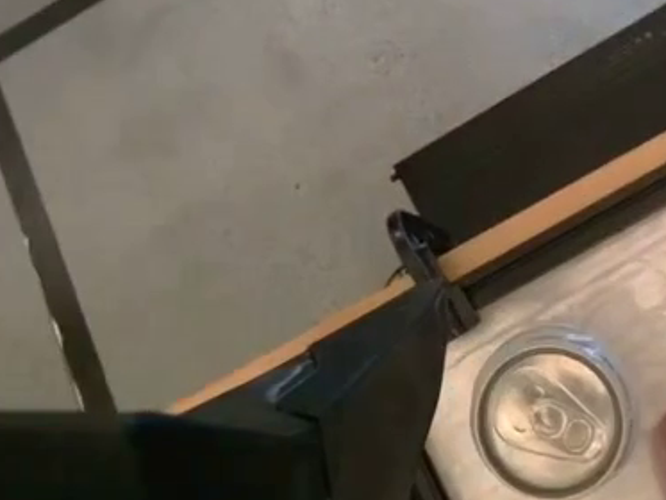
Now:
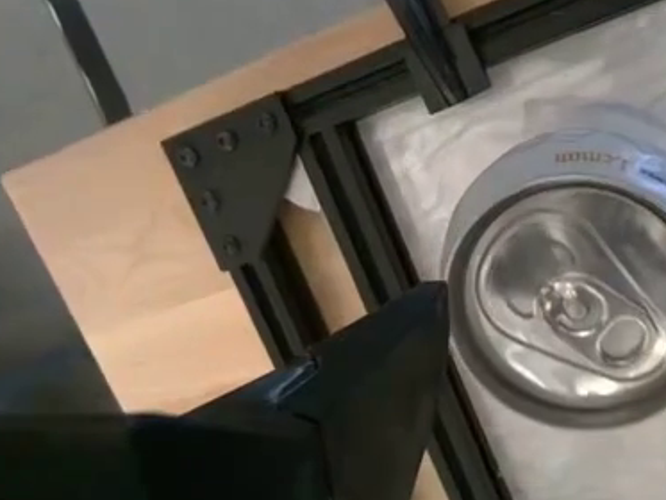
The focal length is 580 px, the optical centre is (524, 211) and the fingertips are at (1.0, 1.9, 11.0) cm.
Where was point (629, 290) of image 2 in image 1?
[577, 407]
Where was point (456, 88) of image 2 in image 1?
[456, 324]
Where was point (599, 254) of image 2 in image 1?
[558, 389]
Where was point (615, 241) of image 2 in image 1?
[567, 382]
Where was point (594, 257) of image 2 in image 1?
[556, 391]
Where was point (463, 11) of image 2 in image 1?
[457, 277]
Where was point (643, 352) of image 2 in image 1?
[593, 445]
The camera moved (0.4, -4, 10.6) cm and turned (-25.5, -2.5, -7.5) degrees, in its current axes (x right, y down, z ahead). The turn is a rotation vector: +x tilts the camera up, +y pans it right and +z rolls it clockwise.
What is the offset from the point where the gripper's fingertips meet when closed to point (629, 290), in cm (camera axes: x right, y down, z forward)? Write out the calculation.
Match in image 1: (577, 407)
Lens distortion: small
Corrected for the turn = (577, 407) rotated by (25.5, 2.5, 7.5) degrees = (591, 149)
Shift in y = 149 - 290 = -141 px
Pixels from centre = 149 - 211 = -62 px
Depth = (focal length × move down - pixels from centre × move ahead) / shift = (580 × (-4) - (-62) × 10.6) / (-141) = (-2320 - (-657.2)) / (-141) = -1662.8 / (-141) = 11.8 cm
Right of the camera = (x - centre x) × depth / focal length = (629 - 524) × 11.8 / 580 = 2.1 cm
Down from the camera = (y - centre y) × depth / focal length = (290 - 211) × 11.8 / 580 = 1.6 cm
From the fingertips = (right, down, depth) - fingertips = (2.1, 1.6, 11.8) - (1.0, 1.9, 11.0) = (1.1, -0.3, 0.8) cm
Would closing now pinch that exact spot? maybe
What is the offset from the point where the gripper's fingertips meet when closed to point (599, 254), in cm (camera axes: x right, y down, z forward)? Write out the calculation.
Match in image 1: (558, 389)
Lens distortion: small
Corrected for the turn = (558, 389) rotated by (25.5, 2.5, 7.5) degrees = (576, 130)
Shift in y = 130 - 254 = -124 px
Pixels from centre = 130 - 211 = -81 px
Depth = (focal length × move down - pixels from centre × move ahead) / shift = (580 × (-4) - (-81) × 10.6) / (-124) = (-2320 - (-858.6)) / (-124) = -1461.4 / (-124) = 11.8 cm
Right of the camera = (x - centre x) × depth / focal length = (599 - 524) × 11.8 / 580 = 1.5 cm
Down from the camera = (y - centre y) × depth / focal length = (254 - 211) × 11.8 / 580 = 0.9 cm
From the fingertips = (right, down, depth) - fingertips = (1.5, 0.9, 11.8) - (1.0, 1.9, 11.0) = (0.5, -1.0, 0.8) cm
Would closing now pinch that exact spot? maybe
